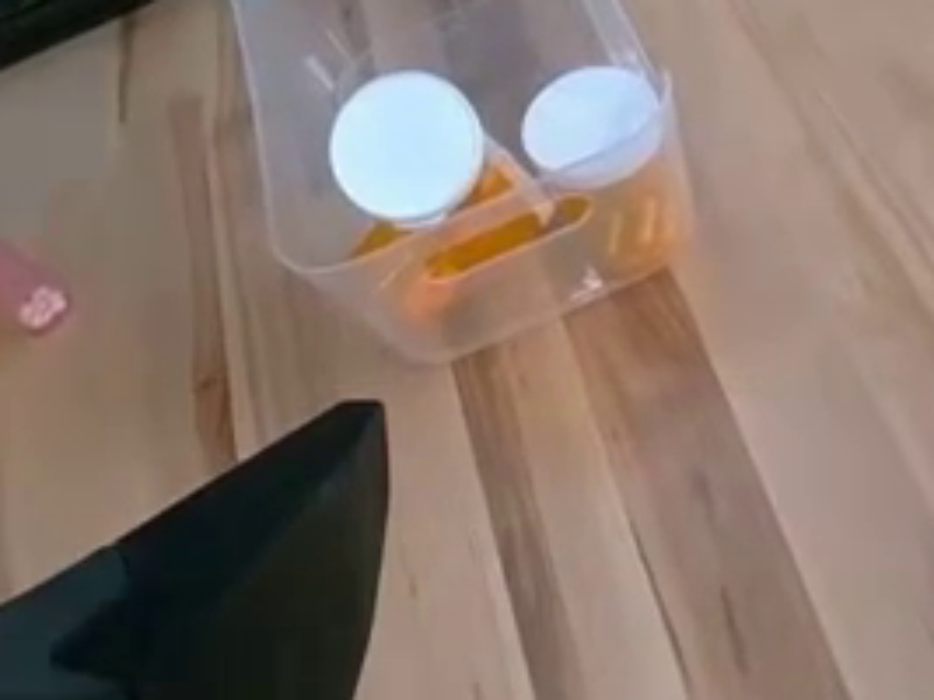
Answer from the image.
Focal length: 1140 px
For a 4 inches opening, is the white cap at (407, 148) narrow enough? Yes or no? yes
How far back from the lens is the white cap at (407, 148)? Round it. 13 inches
